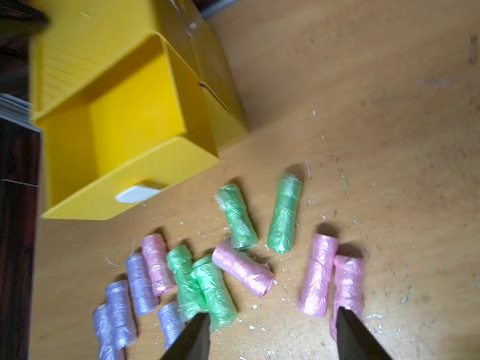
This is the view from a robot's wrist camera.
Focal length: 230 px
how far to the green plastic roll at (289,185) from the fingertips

That's about 10.3 inches.

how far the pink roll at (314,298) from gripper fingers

The pink roll at (314,298) is 9.2 inches away.

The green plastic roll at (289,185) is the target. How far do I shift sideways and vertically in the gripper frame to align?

It's 1.2 inches to the right and 2.2 inches down in the gripper's frame.

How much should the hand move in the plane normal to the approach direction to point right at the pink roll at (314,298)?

To center the pink roll at (314,298) on the tool axis, the gripper moves 2.4 inches to the right and 6.5 inches down.

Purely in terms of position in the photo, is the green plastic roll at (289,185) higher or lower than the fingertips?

The green plastic roll at (289,185) is higher in the photo.

